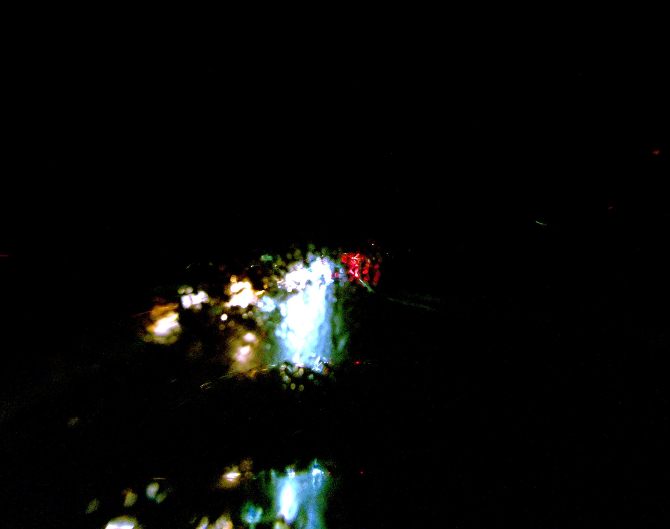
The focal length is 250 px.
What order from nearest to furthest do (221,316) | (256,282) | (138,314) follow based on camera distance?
(138,314), (221,316), (256,282)

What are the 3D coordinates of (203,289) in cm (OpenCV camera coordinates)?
(-363, 70, 665)

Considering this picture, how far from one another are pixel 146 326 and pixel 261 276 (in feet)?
18.2

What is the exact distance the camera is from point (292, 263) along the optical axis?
1463 cm

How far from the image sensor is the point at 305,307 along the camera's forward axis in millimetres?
8874

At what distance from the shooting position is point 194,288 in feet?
20.5

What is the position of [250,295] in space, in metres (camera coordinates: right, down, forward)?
(-2.46, 0.89, 6.87)

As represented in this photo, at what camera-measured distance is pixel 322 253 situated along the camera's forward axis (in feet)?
42.7

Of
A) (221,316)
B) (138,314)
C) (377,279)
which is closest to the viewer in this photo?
(138,314)

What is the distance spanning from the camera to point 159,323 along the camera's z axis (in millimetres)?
3563

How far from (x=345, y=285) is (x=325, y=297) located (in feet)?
6.20

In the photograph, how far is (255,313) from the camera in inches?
282

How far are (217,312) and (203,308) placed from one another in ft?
1.16

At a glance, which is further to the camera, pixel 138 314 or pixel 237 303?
pixel 237 303

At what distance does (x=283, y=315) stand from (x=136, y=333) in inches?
181

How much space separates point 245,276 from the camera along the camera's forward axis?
9.12 m

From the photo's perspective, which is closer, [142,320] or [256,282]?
[142,320]

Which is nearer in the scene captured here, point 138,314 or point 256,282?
point 138,314

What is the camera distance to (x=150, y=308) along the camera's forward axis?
349cm

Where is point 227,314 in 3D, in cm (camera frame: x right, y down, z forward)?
(-287, 131, 643)

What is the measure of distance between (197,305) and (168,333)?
9.21ft

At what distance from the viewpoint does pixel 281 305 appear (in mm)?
9406

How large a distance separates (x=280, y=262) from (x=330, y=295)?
12.3 ft
